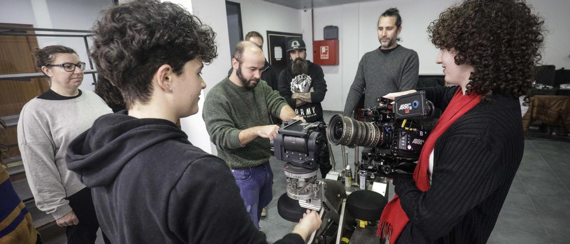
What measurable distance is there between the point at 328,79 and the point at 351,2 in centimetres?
170

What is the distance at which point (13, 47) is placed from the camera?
7.66 ft

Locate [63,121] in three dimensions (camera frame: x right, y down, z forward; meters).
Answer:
(-1.26, 0.00, 1.51)

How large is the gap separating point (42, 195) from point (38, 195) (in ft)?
0.07

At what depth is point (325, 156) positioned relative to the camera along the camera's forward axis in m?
1.30

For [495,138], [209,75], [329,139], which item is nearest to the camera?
[495,138]

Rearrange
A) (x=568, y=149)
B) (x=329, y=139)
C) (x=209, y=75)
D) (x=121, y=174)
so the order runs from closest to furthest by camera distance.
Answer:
(x=121, y=174) → (x=329, y=139) → (x=209, y=75) → (x=568, y=149)

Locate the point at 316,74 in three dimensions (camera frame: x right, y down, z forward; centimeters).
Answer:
(35, -52, 292)

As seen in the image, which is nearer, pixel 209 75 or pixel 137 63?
pixel 137 63

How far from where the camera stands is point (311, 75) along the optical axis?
291cm

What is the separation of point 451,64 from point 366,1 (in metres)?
5.16

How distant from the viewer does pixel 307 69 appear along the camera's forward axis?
2.90 m

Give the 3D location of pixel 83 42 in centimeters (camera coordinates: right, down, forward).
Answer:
(-210, -83, 277)

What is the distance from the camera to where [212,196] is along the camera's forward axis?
1.81 feet

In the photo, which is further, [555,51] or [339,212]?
[555,51]

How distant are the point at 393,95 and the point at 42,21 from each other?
3.16 meters

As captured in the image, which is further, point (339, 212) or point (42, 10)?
point (42, 10)

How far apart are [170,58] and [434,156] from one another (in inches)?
34.1

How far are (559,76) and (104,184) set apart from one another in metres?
6.16

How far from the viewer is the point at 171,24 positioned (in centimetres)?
61

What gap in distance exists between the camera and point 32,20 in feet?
7.99

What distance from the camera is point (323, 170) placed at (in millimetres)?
2801

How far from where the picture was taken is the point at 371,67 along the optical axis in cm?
228
